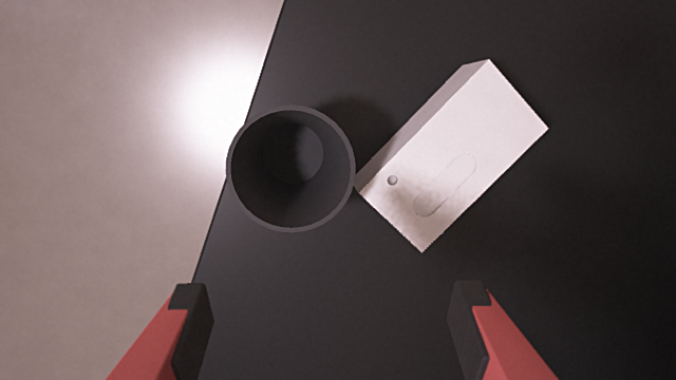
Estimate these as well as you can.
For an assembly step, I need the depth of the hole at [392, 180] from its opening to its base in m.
0.005 metres.
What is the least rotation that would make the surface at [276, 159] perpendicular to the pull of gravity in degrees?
0°.
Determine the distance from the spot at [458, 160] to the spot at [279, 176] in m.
0.137 metres.
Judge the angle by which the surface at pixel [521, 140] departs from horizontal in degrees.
0°.
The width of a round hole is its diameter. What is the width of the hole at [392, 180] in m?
0.007 metres.
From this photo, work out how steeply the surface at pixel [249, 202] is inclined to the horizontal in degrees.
82°.
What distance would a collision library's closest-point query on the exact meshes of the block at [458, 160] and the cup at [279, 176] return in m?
0.018 metres.
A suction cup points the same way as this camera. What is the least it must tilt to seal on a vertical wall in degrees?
77°.
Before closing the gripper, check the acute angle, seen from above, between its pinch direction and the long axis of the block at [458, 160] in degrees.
46°.
